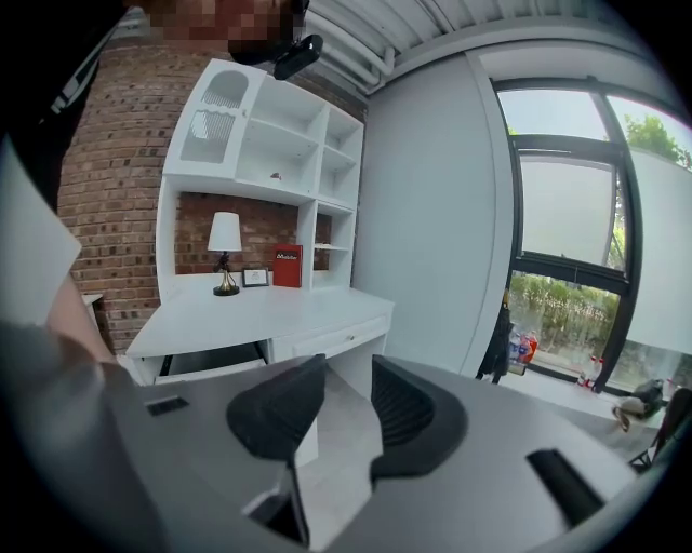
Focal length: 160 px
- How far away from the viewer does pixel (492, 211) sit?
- 689 mm or so.
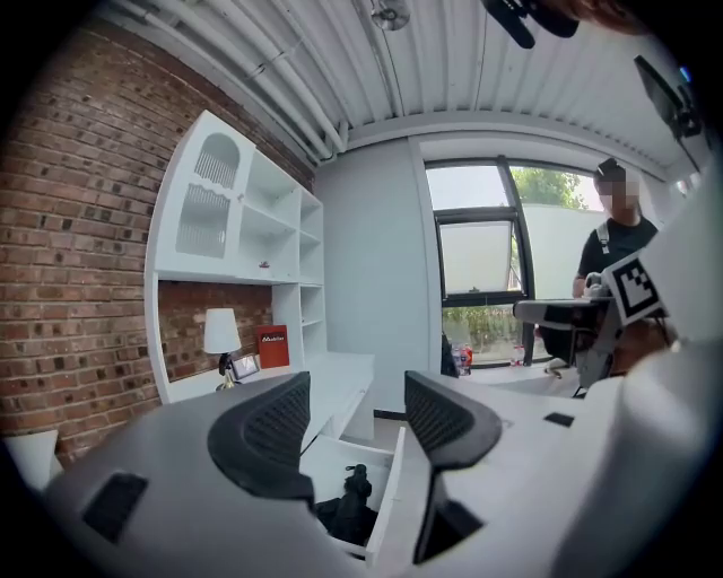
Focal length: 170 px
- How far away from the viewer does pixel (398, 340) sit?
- 1385 mm or so.
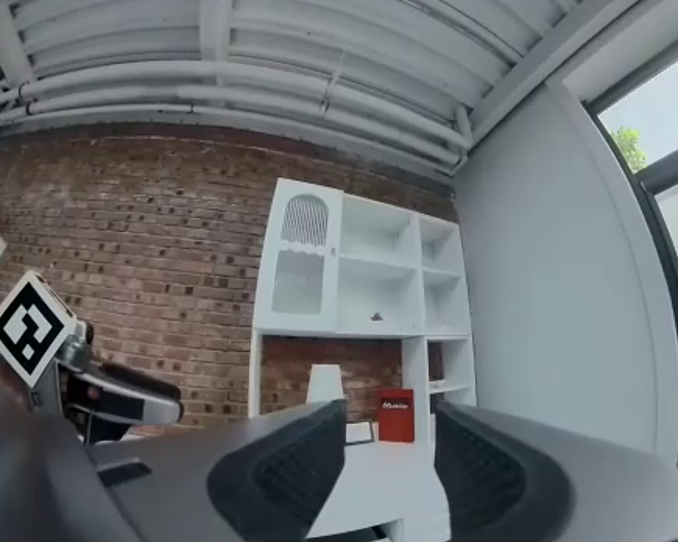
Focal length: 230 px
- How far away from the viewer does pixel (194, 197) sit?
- 1302 mm or so.
